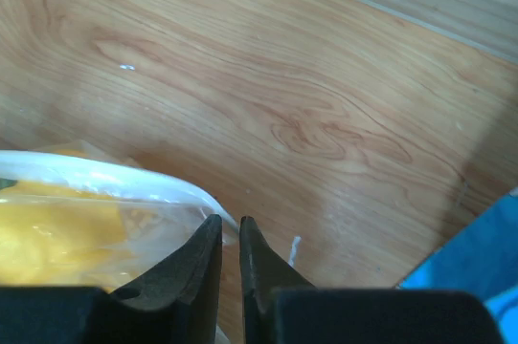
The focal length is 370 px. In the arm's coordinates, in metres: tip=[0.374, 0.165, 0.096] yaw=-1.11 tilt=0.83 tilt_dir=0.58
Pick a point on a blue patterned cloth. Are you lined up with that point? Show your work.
Blue patterned cloth: pixel (508, 256)
Going straight down, the gripper lands at: (253, 202)
Offset right in the picture ≈ 0.138 m
Offset up in the picture ≈ -0.025 m
Picture right, in the arm's axes = (cos(yaw), sin(yaw)) = (cos(-1.11), sin(-1.11)) = (0.445, -0.896)
Picture up, in the arm's axes = (-sin(yaw), cos(yaw)) = (0.896, 0.445)
Move = offset right × picture right + offset up × picture up = 0.138 × (0.445, -0.896) + (-0.025) × (0.896, 0.445) = (0.039, -0.135) m
Goal = tip + move = (0.374, 0.165) + (0.039, -0.135) = (0.413, 0.030) m
Distance to move = √(0.039² + (-0.135)²) = 0.141 m
Lined up (within 0.02 m)? 0.141 ≥ 0.02, so no
